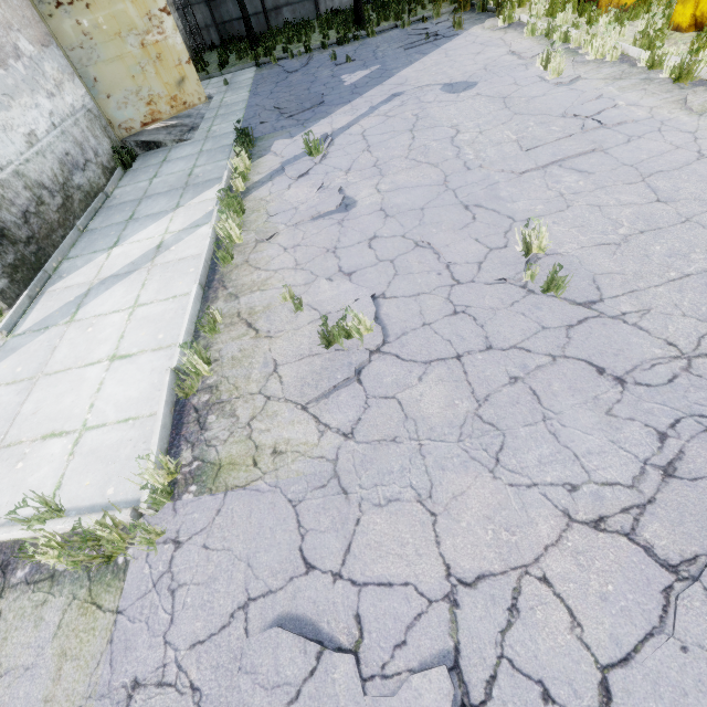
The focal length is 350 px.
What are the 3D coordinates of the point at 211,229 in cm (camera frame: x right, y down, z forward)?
(-237, -207, 589)

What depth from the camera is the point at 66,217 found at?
7258 mm

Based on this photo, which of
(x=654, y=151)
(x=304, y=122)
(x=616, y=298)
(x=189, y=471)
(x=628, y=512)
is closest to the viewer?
(x=628, y=512)

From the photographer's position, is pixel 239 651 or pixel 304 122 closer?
pixel 239 651

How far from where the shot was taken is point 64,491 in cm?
336

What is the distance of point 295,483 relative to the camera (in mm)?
2977

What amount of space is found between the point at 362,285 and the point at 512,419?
237 cm

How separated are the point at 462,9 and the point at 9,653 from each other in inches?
800

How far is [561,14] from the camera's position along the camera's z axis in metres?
9.92

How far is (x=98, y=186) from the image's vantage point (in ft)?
27.7

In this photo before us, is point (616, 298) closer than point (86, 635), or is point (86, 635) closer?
point (86, 635)

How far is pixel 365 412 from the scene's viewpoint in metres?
3.28

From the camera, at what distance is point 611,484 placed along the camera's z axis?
2525mm

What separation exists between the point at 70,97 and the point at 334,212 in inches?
297

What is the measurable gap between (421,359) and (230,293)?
287cm

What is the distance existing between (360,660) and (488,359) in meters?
2.53

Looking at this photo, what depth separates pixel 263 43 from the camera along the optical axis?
15.8 metres

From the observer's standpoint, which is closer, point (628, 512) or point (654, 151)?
point (628, 512)

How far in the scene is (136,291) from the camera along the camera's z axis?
5.38m

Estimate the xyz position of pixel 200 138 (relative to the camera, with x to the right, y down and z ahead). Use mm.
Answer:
(-4230, -5940, 9773)

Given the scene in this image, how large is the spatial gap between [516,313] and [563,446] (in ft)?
4.88

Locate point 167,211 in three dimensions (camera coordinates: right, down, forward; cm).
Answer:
(-371, -283, 705)

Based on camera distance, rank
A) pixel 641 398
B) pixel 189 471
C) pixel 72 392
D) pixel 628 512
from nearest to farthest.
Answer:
pixel 628 512 < pixel 641 398 < pixel 189 471 < pixel 72 392
